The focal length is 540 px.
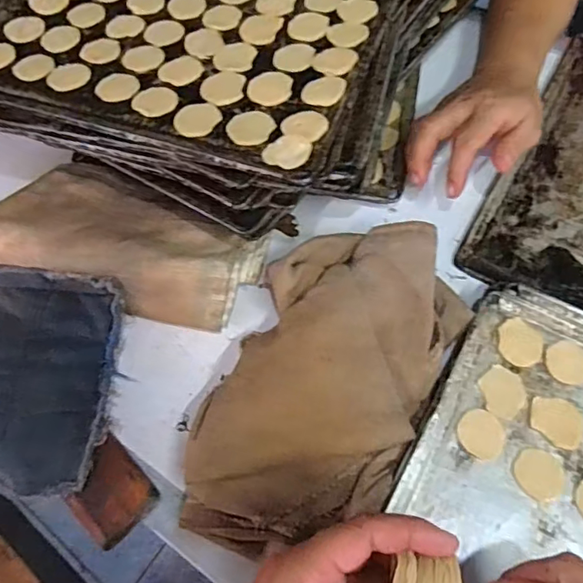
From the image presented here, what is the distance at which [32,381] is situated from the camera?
414 millimetres

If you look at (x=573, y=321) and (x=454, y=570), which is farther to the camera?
(x=573, y=321)

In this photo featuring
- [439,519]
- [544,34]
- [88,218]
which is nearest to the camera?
[439,519]

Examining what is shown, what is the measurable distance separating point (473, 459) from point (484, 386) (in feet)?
0.167

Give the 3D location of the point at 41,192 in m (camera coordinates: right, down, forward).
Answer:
(-0.212, -0.085, 0.457)

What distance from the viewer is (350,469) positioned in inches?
14.85

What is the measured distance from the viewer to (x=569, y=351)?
0.394 metres

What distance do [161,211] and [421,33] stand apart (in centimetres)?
32.0

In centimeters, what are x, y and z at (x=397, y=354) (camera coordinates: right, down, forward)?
(7.7, 4.4, 39.5)

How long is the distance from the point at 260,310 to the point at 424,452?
0.560 feet

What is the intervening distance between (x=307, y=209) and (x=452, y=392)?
0.210m

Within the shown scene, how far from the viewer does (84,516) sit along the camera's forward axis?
0.372 m

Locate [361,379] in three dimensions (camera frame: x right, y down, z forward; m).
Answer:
(0.050, 0.061, 0.390)

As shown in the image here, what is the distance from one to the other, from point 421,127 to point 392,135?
6.7cm

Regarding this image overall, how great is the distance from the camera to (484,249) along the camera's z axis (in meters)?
0.461

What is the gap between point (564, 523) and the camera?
354 millimetres

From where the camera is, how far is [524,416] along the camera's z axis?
38.2 centimetres

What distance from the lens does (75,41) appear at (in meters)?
0.448

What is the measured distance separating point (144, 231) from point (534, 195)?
34.7 centimetres

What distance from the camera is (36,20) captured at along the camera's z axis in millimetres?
463

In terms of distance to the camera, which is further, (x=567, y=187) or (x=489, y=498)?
(x=567, y=187)

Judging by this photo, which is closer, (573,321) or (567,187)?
(573,321)

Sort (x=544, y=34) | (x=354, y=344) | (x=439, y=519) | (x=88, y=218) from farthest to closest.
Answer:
(x=544, y=34) → (x=88, y=218) → (x=354, y=344) → (x=439, y=519)
